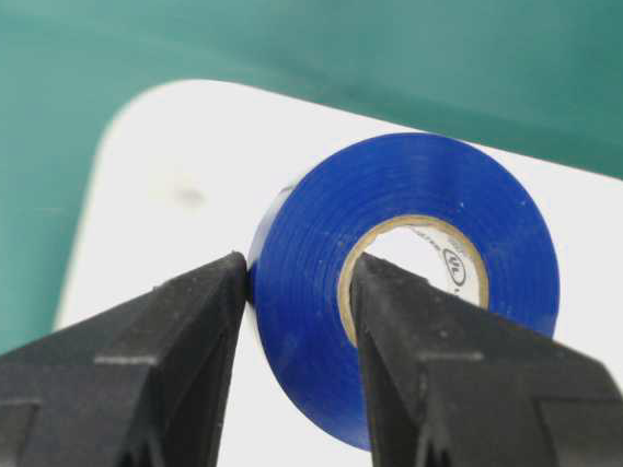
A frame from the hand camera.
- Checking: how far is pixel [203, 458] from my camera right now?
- 12.1 cm
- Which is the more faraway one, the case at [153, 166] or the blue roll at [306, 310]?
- The case
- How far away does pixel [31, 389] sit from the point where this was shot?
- 8.1 cm
